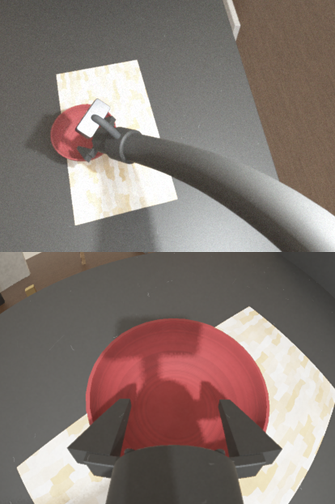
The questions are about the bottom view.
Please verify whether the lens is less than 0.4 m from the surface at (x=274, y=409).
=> yes
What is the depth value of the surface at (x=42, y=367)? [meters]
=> 0.183 m
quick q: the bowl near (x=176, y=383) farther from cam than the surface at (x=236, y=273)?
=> no
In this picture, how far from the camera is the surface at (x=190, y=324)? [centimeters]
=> 16.0 cm
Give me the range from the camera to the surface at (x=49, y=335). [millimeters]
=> 207 mm
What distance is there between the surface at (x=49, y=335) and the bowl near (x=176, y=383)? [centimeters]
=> 19.2 cm
